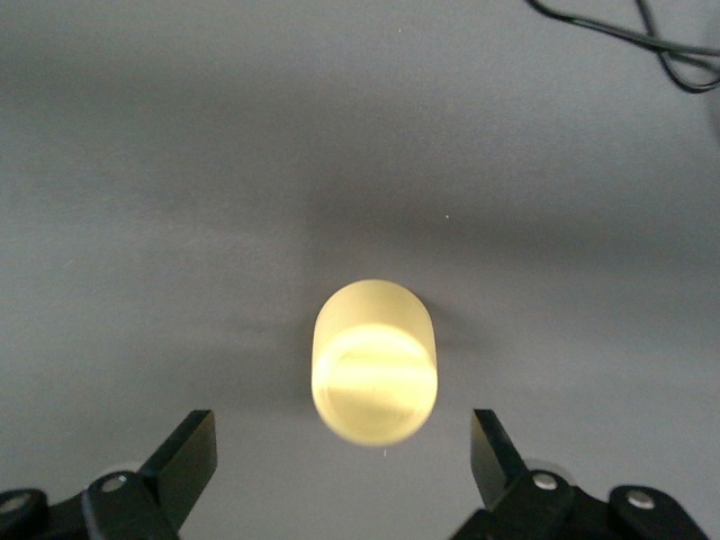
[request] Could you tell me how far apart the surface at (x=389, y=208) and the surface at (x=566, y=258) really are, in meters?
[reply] The distance is about 0.112 meters.
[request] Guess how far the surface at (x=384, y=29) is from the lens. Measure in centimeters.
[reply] Its depth is about 25.0 centimeters.
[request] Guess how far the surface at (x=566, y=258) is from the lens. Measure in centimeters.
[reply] Around 26.4 centimeters.
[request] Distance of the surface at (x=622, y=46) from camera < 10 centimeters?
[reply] No.
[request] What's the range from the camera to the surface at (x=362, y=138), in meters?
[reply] Its depth is about 0.257 meters.
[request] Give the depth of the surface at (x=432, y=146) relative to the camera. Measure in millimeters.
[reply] Roughly 257 millimeters from the viewpoint.
